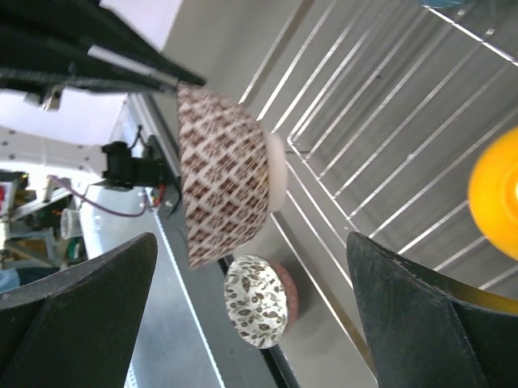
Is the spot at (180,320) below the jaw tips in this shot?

Yes.

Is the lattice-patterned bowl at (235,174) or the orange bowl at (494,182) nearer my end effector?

The lattice-patterned bowl.

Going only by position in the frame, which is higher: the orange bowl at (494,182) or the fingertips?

The orange bowl at (494,182).

